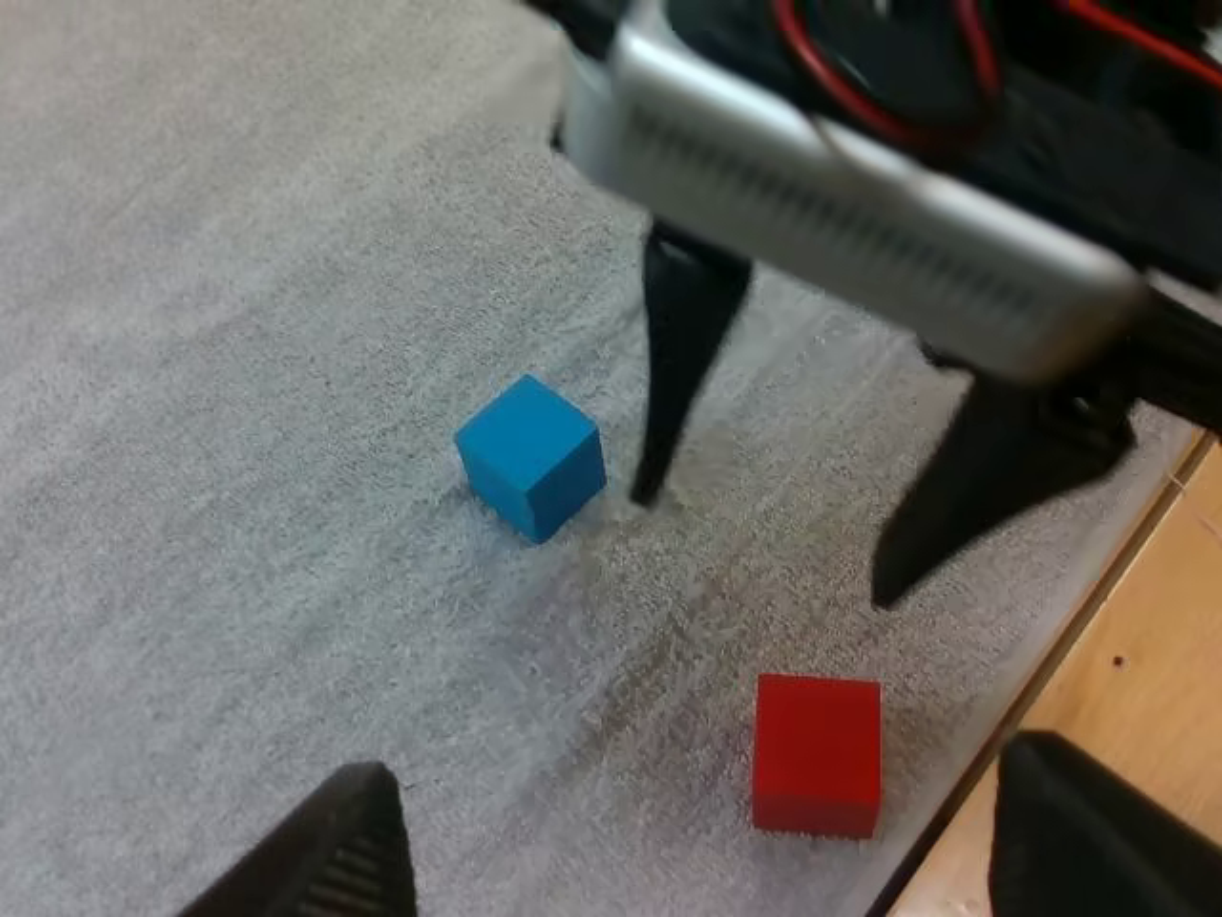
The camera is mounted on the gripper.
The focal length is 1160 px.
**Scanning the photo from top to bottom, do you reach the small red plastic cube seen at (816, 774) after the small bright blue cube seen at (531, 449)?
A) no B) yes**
B)

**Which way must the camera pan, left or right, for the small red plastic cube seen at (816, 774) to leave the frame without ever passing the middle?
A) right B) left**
B)

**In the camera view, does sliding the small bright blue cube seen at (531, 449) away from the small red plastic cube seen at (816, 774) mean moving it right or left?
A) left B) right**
A)

